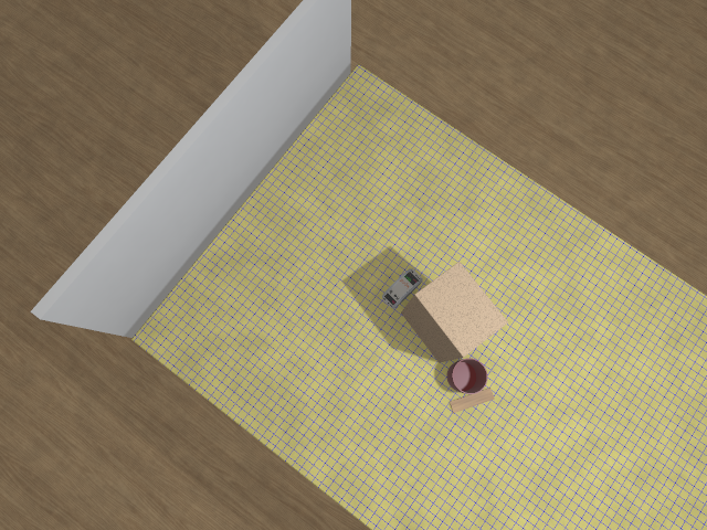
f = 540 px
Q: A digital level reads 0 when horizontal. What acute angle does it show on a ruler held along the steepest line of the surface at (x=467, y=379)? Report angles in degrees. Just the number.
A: 1
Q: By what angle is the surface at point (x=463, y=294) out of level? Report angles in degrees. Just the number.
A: 0
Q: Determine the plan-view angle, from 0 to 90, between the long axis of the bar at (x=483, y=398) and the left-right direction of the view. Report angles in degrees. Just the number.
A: 18
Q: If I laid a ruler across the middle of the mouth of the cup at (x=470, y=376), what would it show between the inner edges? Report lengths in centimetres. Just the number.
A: 6.2
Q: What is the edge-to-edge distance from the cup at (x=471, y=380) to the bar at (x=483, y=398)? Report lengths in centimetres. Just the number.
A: 0.7
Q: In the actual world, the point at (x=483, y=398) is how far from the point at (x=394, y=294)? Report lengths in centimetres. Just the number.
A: 27.4
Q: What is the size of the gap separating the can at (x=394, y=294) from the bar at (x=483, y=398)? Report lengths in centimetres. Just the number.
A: 21.2
